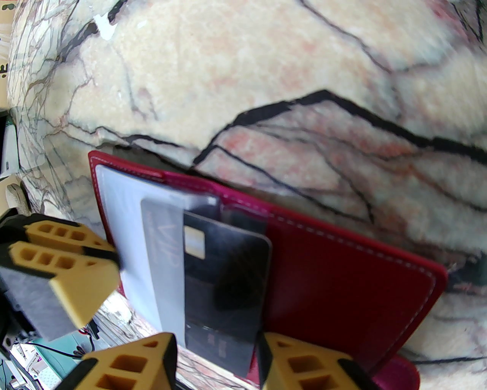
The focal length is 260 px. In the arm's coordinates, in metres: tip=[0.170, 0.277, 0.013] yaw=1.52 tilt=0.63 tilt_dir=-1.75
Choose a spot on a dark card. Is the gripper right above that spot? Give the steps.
Dark card: pixel (225, 274)
Spot straight below the gripper: (231, 317)
Error right in the picture ~ -0.004 m
Error up in the picture ~ 0.021 m
Picture right, in the arm's axes = (cos(yaw), sin(yaw)) = (cos(1.52), sin(1.52)) = (0.051, 0.999)
Picture up, in the arm's axes = (-sin(yaw), cos(yaw)) = (-0.999, 0.051)
Move = error right * picture right + error up * picture up = -0.004 * (0.051, 0.999) + 0.021 * (-0.999, 0.051) = (-0.021, -0.003) m
Goal = tip + move = (0.170, 0.277) + (-0.021, -0.003) = (0.149, 0.274) m
Distance to move = sqrt((-0.021)**2 + (-0.003)**2) = 0.021 m
Lined up (within 0.02 m)? 0.021 >= 0.02, so no
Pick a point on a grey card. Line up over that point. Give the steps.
Grey card: pixel (160, 243)
Spot straight below the gripper: (231, 317)
Error right in the picture ~ -0.035 m
Error up in the picture ~ 0.023 m
Picture right, in the arm's axes = (cos(yaw), sin(yaw)) = (cos(1.52), sin(1.52)) = (0.051, 0.999)
Picture up, in the arm's axes = (-sin(yaw), cos(yaw)) = (-0.999, 0.051)
Move = error right * picture right + error up * picture up = -0.035 * (0.051, 0.999) + 0.023 * (-0.999, 0.051) = (-0.025, -0.034) m
Goal = tip + move = (0.170, 0.277) + (-0.025, -0.034) = (0.145, 0.243) m
Distance to move = sqrt((-0.025)**2 + (-0.034)**2) = 0.042 m
Lined up before the move (within 0.02 m)? 0.042 >= 0.02, so no
